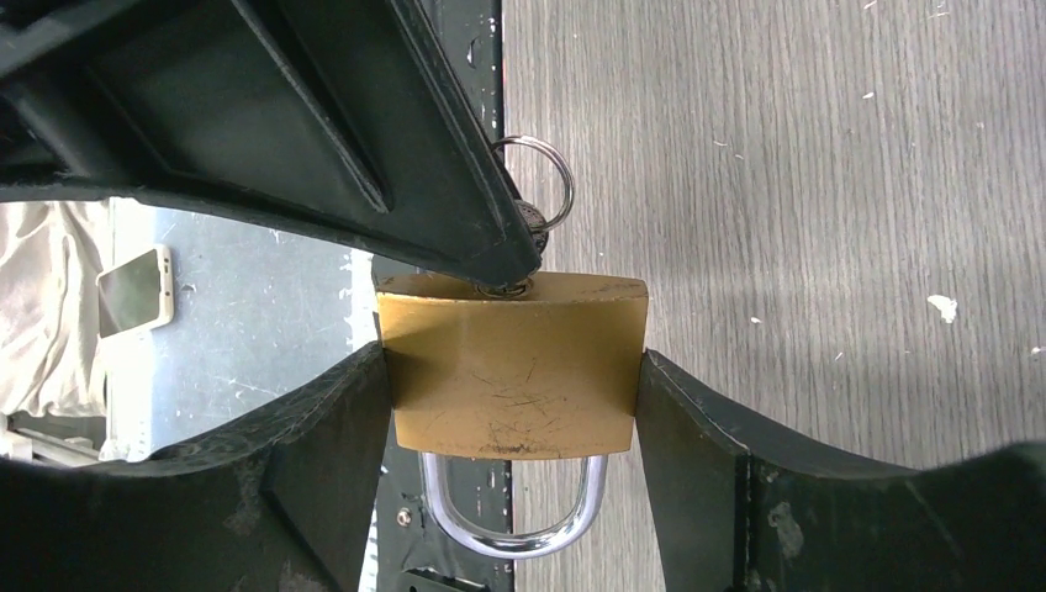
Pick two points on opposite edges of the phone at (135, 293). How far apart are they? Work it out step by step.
Real size ≈ 7.5 cm
Edge pixels: (134, 258), (136, 329)
Size in the image = √((136 − 134)² + (329 − 258)²) = 71 px
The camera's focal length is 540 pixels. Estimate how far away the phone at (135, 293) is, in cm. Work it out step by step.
Depth = focal length × real size / size in the image = 540 × 7.5 / 71 = 57.0 cm
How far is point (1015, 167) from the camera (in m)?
0.176
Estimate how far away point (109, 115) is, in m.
0.091
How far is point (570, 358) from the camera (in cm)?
13.2
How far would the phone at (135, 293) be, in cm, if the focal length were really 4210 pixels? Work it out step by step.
Depth = focal length × real size / size in the image = 4210 × 7.5 / 71 = 444.7 cm
